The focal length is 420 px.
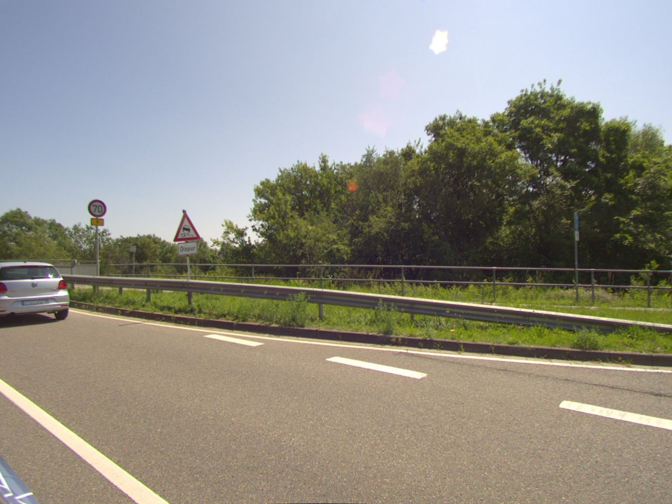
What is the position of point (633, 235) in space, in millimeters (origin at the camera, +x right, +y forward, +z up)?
(15354, 22192, 835)

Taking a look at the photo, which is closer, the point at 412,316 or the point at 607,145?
the point at 412,316

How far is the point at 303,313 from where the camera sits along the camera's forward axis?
832 cm

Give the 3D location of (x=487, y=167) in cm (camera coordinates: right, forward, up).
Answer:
(785, 2205, 429)

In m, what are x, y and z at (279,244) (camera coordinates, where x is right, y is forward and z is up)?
(-3.32, 24.19, 0.44)

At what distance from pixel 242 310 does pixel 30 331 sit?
14.8 feet

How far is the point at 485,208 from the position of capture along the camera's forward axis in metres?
23.9

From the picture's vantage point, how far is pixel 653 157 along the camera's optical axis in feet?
91.0

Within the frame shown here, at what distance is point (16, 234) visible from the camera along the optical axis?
182 ft

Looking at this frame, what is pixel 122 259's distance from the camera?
243 ft

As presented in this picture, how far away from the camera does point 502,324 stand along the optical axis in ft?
25.1

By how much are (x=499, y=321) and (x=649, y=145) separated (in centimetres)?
2747

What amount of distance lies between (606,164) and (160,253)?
238ft

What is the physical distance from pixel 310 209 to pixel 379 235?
1421 cm

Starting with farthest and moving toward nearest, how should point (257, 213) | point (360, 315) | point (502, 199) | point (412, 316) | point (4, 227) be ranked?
1. point (4, 227)
2. point (257, 213)
3. point (502, 199)
4. point (360, 315)
5. point (412, 316)

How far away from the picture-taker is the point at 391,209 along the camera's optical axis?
80.6 feet

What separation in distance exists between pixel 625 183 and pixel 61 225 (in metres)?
68.0

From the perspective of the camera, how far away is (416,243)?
22.5 m

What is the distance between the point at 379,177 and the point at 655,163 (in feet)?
50.5

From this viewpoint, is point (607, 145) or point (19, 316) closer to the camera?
point (19, 316)

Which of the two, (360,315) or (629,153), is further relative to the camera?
(629,153)

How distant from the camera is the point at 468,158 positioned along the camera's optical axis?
71.9ft

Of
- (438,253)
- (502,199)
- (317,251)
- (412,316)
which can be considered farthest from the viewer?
(502,199)
